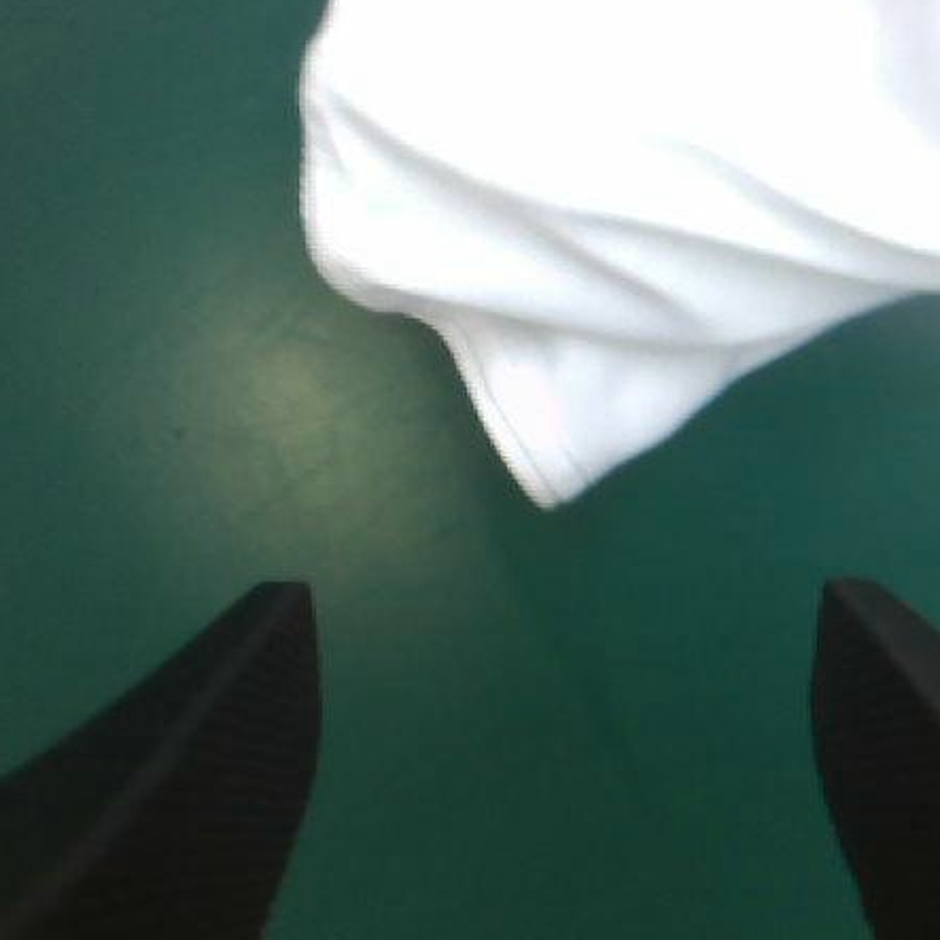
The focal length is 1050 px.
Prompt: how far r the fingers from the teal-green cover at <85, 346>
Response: 4.6 in

